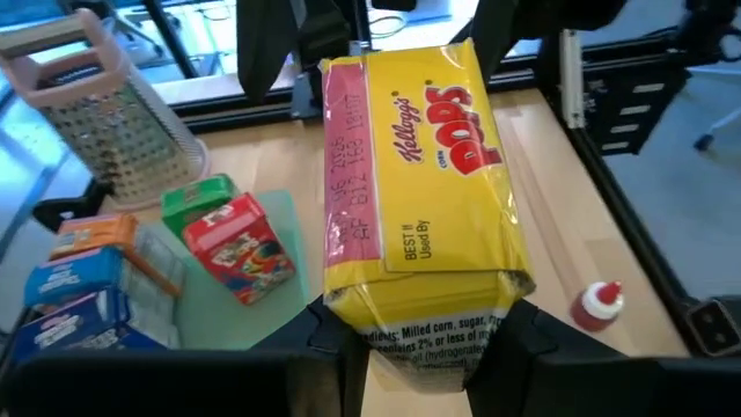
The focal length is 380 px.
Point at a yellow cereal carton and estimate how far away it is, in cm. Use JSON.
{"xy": [428, 273], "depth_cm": 6.8}
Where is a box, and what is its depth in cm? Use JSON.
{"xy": [233, 242], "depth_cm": 36.3}
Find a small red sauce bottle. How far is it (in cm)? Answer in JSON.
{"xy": [598, 302], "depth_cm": 30.7}
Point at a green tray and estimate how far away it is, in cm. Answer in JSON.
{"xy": [220, 323], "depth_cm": 43.3}
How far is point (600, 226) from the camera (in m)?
0.46
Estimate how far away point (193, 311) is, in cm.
44.7
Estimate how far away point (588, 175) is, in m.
0.51
